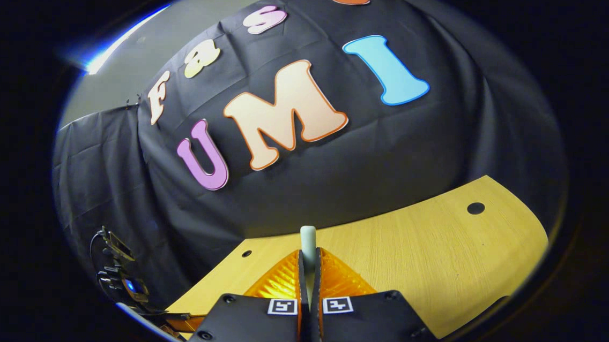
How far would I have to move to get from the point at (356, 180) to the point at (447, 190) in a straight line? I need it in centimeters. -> Approximately 32.7 centimeters.
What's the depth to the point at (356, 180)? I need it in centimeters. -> Approximately 51.2 centimeters.
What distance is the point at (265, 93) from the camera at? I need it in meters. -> Approximately 0.519 meters.
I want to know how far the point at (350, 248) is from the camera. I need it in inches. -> Approximately 16.1 inches.
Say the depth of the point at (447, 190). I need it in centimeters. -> Approximately 41.6 centimeters.
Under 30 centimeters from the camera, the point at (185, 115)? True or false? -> False.
